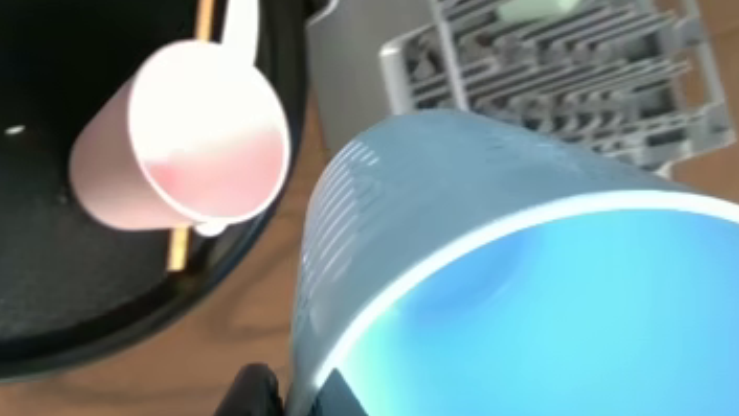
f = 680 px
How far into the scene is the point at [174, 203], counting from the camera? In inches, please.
That's 9.7 in.

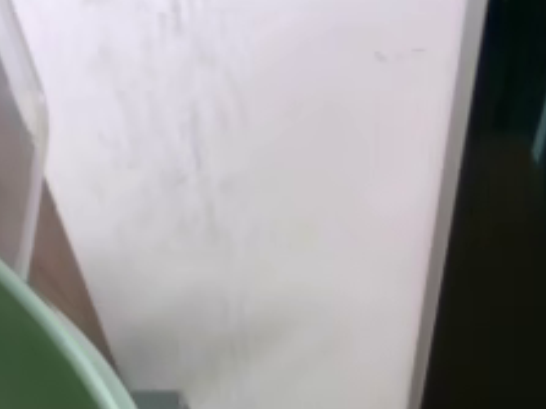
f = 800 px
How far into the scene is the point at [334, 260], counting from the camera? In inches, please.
That's 32.4 in.

